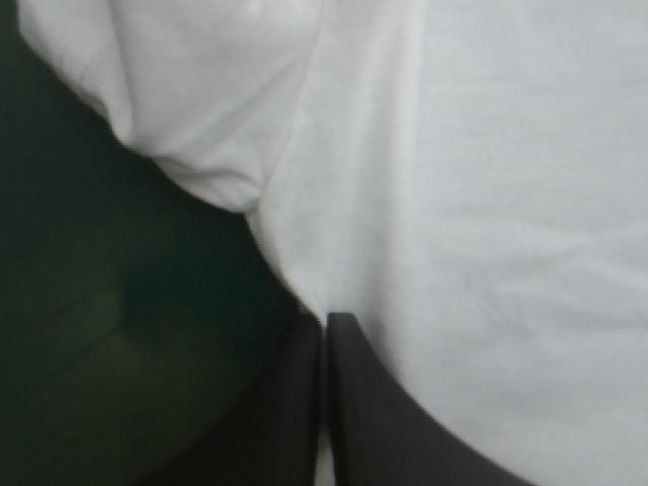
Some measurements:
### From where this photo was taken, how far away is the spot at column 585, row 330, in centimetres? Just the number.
13.1

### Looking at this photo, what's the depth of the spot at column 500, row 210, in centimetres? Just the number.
13.1

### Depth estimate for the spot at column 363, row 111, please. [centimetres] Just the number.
12.9

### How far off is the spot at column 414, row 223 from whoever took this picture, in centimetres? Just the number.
12.8

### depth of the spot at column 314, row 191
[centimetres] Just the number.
12.6

